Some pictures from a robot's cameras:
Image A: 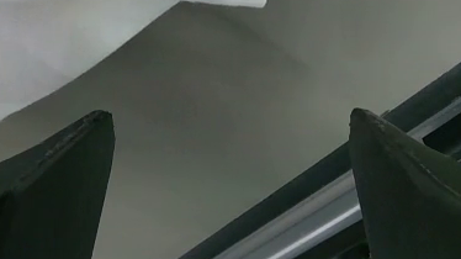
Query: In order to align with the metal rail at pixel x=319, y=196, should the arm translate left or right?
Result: Right.
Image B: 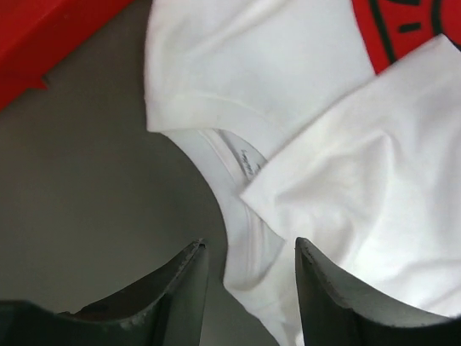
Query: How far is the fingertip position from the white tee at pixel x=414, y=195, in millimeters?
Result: About 159 mm.
